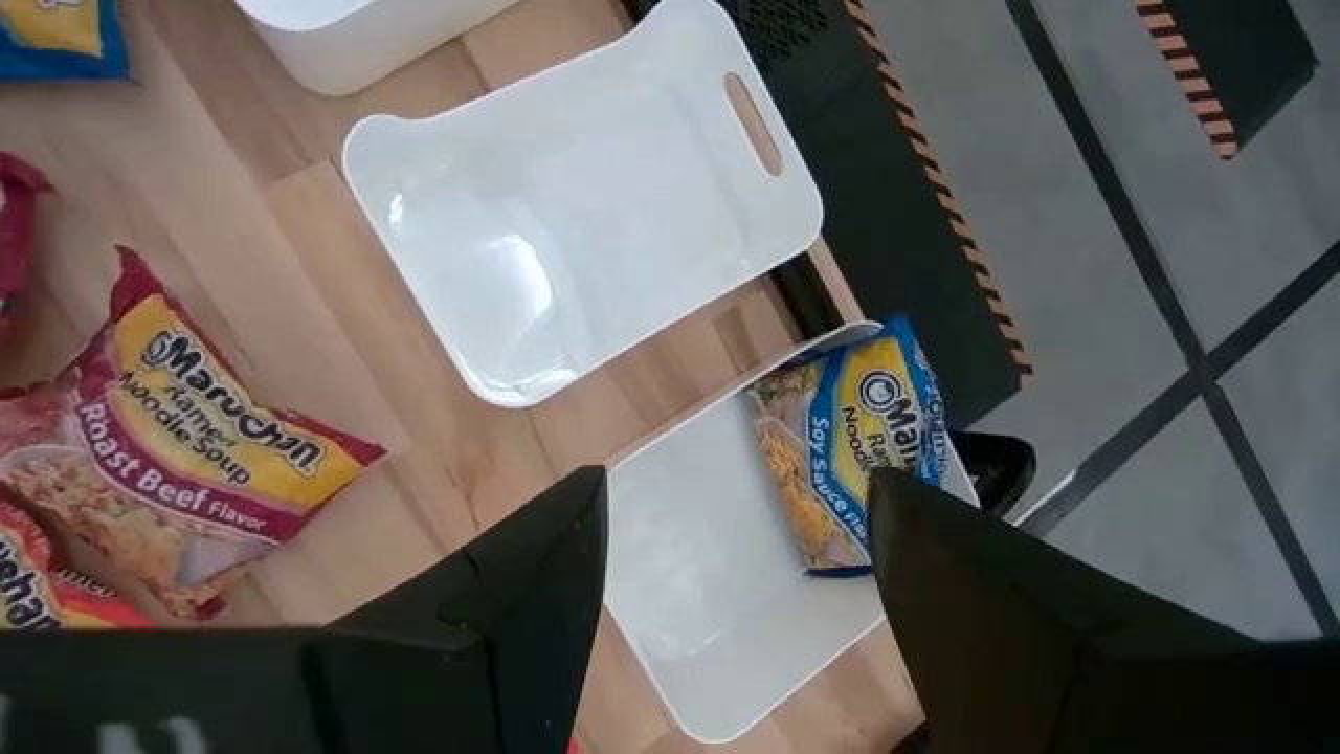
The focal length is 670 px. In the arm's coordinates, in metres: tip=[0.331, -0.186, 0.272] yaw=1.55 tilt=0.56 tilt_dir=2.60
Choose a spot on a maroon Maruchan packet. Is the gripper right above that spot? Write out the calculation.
Maroon Maruchan packet: at (26, 185)
Where the gripper would land: (552, 469)
Offset right in the image ≈ -0.234 m
Offset up in the image ≈ 0.123 m
Image right, in the arm's axes = (cos(yaw), sin(yaw)) = (cos(1.55), sin(1.55)) = (0.021, 1.000)
Image up, in the arm's axes = (-sin(yaw), cos(yaw)) = (-1.000, 0.021)
Move = offset right * image right + offset up * image up = -0.234 * (0.021, 1.000) + 0.123 * (-1.000, 0.021) = (-0.128, -0.231) m
Target = tip + move = (0.331, -0.186) + (-0.128, -0.231) = (0.203, -0.417) m
Length of the move = sqrt((-0.128)^2 + (-0.231)^2) = 0.264 m
Lined up (within 0.02 m)? 0.264 >= 0.02, so no
